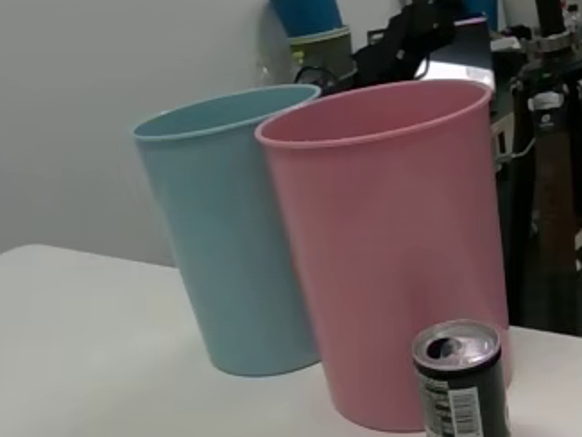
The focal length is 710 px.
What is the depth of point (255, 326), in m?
0.595
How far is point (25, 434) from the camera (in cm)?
60.0
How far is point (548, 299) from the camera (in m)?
0.903
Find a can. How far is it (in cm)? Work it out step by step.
Pixel: (461, 380)
Opposite edges: (425, 417), (505, 408)
Size in pixels = √((505 − 425)² + (417 − 408)²) = 81 px
Physical size ≈ 4.7 cm
Depth = focal length × physical size / size in pixels = 710 × 4.7 / 81 = 41.2 cm
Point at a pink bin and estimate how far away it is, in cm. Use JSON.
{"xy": [385, 217], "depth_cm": 43.6}
